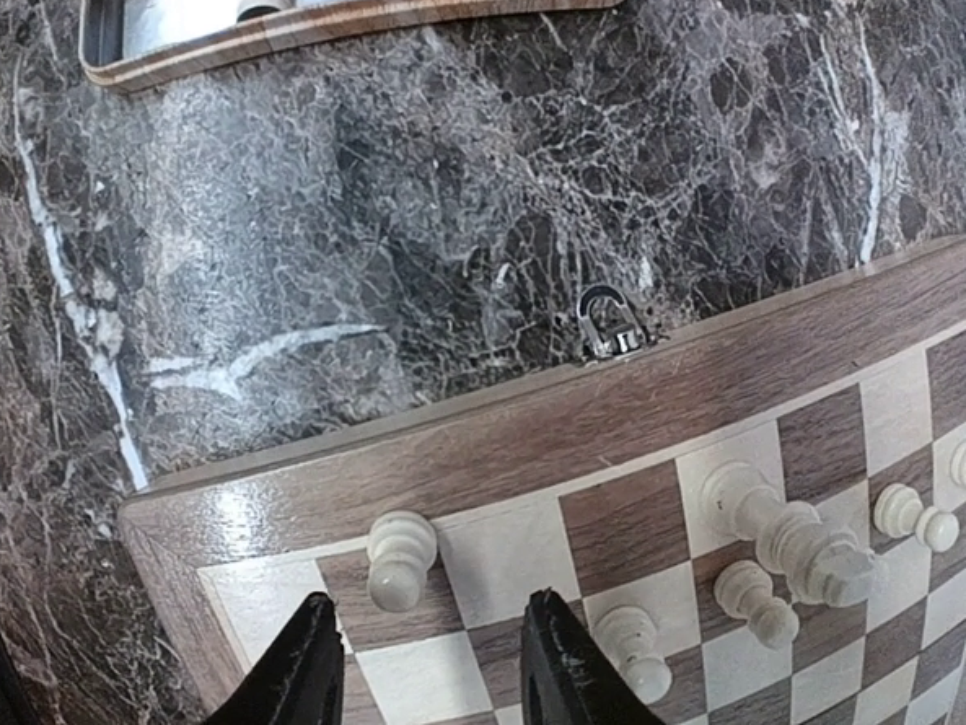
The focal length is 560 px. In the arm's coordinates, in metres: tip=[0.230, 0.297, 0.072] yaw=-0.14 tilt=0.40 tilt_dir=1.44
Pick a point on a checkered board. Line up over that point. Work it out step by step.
Checkered board: at (619, 536)
Where the gripper would land: (432, 568)
Offset right in the picture ~ 0.045 m
Offset up in the picture ~ 0.000 m
Picture right, in the arm's axes = (cos(yaw), sin(yaw)) = (cos(-0.14), sin(-0.14)) = (0.990, -0.140)
Picture up, in the arm's axes = (-sin(yaw), cos(yaw)) = (0.140, 0.990)
Move = offset right * picture right + offset up * picture up = 0.045 * (0.990, -0.140) + 0.000 * (0.140, 0.990) = (0.045, -0.006) m
Goal = tip + move = (0.230, 0.297) + (0.045, -0.006) = (0.275, 0.291) m
Distance to move = sqrt(0.045**2 + (-0.006)**2) = 0.045 m
Already lined up (within 0.02 m)? 0.045 >= 0.02, so no
